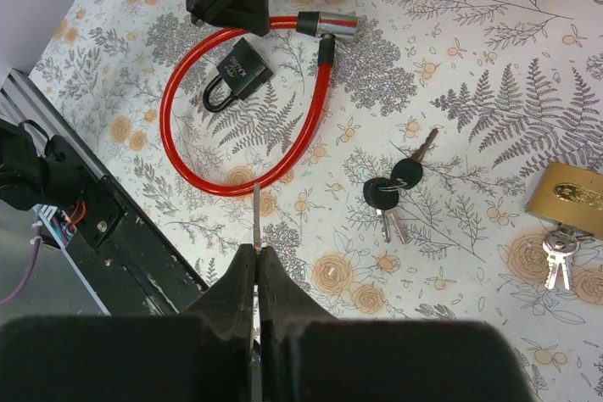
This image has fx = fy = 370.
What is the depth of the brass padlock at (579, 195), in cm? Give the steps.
Actual size: about 4.5 cm
Opposite edges: (569, 225), (589, 170)
Size in pixels = sqrt((589 - 569)^2 + (225 - 170)^2) = 59 px
Depth = focal length * actual size / size in pixels = 370 * 4.5 / 59 = 28.2 cm
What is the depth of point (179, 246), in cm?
44.7
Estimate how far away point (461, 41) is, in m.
0.345
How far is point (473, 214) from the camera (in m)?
0.322
